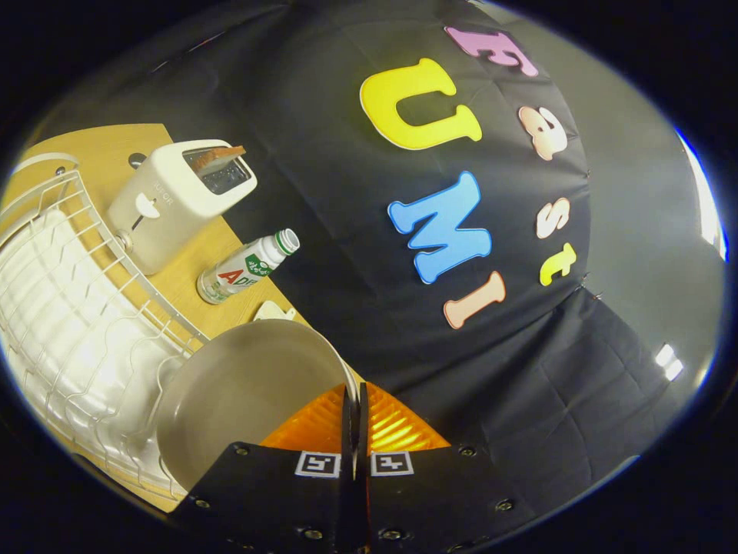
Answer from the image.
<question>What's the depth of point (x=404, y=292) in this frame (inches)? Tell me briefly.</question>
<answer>The range from the camera to point (x=404, y=292) is 31.8 inches.</answer>
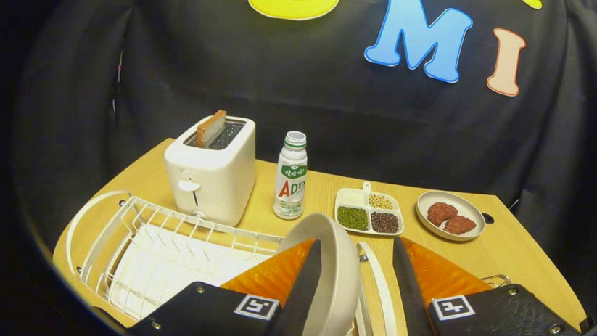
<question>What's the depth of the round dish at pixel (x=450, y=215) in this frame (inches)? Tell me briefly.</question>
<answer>The range from the camera to the round dish at pixel (x=450, y=215) is 18.3 inches.</answer>
